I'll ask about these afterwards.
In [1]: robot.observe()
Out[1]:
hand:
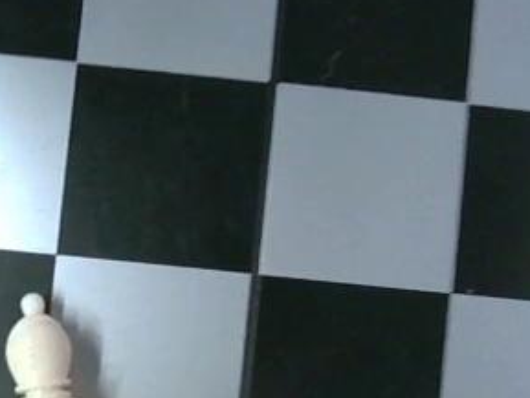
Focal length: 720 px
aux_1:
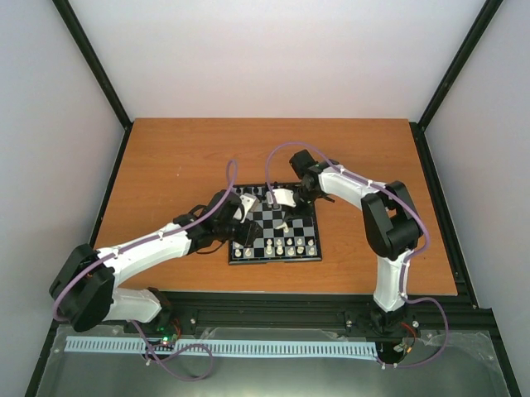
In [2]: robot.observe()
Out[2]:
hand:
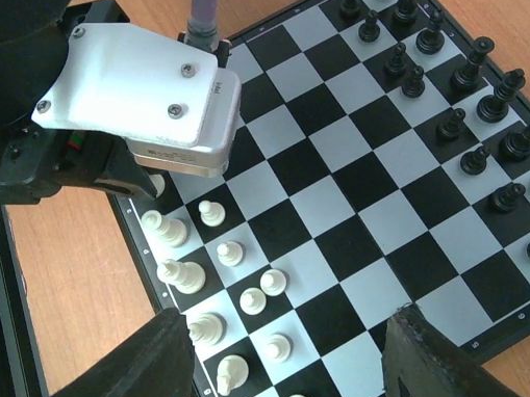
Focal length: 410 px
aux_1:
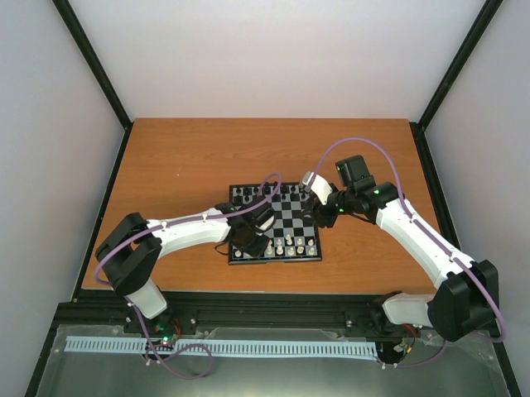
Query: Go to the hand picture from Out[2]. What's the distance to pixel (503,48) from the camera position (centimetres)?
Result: 29.5 cm
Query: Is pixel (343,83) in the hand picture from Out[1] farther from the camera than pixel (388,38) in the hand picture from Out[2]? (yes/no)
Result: No
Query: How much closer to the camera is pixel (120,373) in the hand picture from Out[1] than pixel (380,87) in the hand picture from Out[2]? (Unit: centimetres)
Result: 17.0 cm
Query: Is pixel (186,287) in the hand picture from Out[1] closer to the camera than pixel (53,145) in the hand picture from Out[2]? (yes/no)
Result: Yes
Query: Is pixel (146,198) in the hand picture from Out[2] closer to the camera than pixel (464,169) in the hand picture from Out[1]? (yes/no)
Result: No
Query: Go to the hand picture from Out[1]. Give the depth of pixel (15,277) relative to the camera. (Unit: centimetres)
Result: 11.4 cm
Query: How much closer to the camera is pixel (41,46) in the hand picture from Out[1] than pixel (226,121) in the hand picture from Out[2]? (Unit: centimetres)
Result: 3.9 cm
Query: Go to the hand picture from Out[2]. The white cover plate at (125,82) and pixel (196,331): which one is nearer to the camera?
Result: The white cover plate at (125,82)
